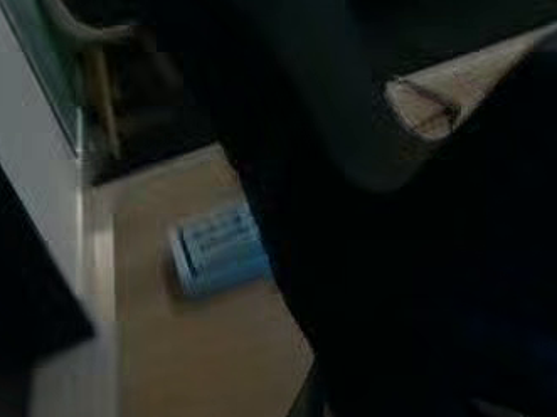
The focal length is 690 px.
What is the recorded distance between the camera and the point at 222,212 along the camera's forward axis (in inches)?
17.77

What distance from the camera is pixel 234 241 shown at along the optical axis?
0.425m

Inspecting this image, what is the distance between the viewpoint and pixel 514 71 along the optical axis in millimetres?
64

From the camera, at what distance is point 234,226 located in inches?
17.18

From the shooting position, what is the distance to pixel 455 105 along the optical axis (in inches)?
19.83

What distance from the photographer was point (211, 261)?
418 millimetres

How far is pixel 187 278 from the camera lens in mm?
416

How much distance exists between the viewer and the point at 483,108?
0.067 m

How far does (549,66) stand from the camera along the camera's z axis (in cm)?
6.2
